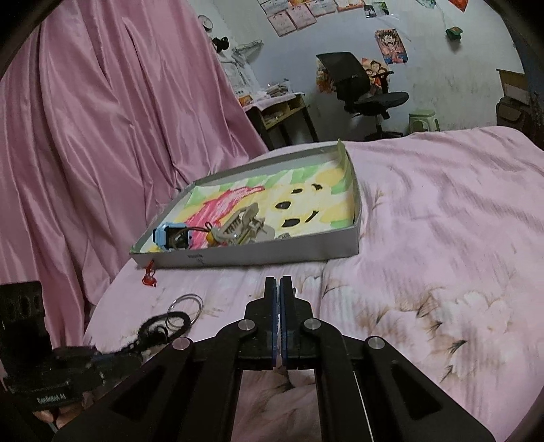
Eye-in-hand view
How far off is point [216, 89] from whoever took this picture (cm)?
88.2 cm.

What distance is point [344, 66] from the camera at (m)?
1.253 m.

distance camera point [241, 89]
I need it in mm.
1478 mm.

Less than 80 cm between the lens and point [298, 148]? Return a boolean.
True

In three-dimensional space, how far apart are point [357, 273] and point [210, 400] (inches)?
5.7 in.

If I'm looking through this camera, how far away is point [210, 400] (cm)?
4.1 cm.

